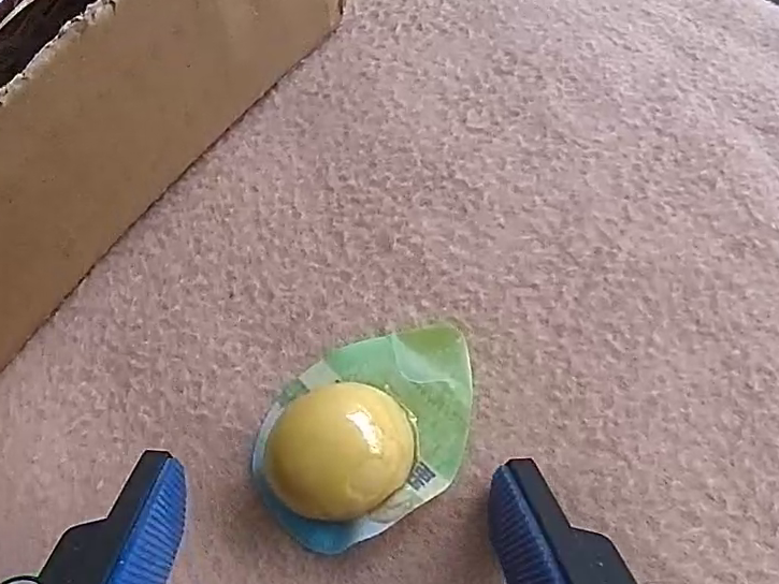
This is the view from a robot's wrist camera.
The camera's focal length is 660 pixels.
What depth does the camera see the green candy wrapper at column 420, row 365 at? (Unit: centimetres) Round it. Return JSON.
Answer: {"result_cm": 13}
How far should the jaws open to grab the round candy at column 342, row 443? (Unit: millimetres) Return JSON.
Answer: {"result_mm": 28}
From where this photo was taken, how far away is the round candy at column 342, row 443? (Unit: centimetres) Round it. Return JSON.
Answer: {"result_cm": 12}
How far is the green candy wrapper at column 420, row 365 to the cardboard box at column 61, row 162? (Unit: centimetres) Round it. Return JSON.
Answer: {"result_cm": 9}
